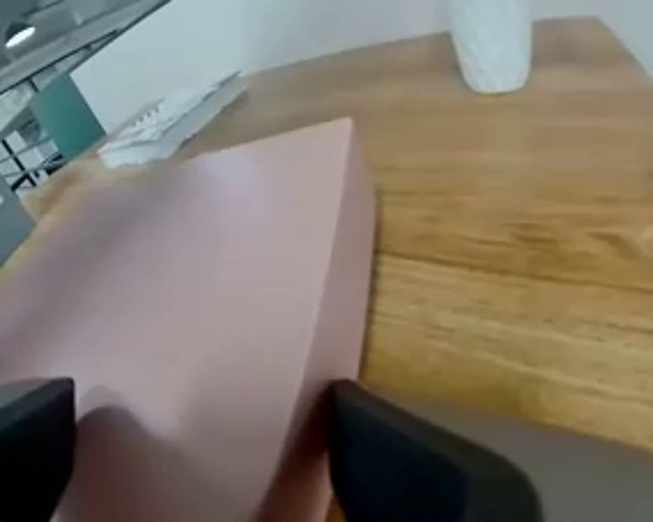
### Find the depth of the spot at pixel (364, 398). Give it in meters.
0.085m

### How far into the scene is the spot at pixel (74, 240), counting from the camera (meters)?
0.142m

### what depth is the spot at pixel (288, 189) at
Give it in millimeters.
129mm

